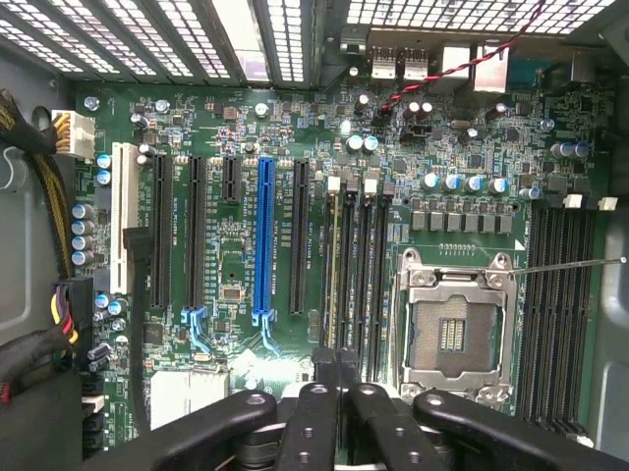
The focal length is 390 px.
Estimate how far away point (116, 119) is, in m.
0.229
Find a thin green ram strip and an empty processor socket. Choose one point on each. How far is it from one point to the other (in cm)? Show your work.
Thin green ram strip: at (335, 265), depth ~ 23.3 cm
Empty processor socket: at (454, 329), depth ~ 23.7 cm
Gap across the image ~ 8.3 cm
Depth gap = 23.7 - 23.3 = 0.4 cm
Straight-line distance = sqrt(gap across the image**2 + depth gap**2) = sqrt(8.3**2 + 0.4**2) = 8.3 cm
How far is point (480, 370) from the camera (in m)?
0.236
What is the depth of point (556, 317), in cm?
23.7
